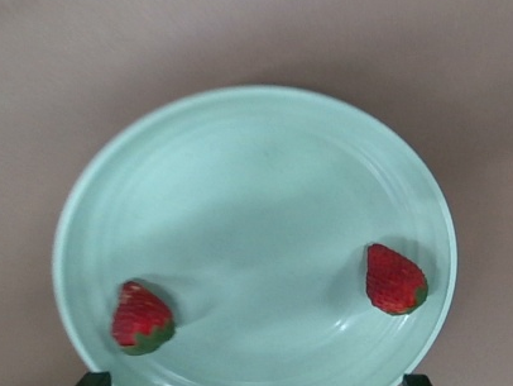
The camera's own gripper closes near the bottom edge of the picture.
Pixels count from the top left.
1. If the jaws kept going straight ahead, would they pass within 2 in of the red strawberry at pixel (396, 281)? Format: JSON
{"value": false}
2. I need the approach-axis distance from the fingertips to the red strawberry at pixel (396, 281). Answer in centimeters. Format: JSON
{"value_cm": 8}
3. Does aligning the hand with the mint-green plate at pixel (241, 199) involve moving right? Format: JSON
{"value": false}
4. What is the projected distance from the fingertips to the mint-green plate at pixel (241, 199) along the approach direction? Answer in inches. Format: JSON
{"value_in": 4}
